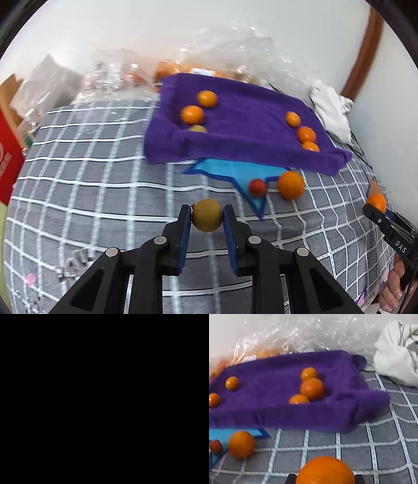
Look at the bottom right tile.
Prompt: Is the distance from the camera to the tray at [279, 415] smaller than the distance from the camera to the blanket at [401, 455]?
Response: no

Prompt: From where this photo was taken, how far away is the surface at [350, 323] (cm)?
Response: 42.4

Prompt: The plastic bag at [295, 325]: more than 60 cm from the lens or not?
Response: no

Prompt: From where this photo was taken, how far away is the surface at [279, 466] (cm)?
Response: 18.5

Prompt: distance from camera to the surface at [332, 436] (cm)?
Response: 21.4

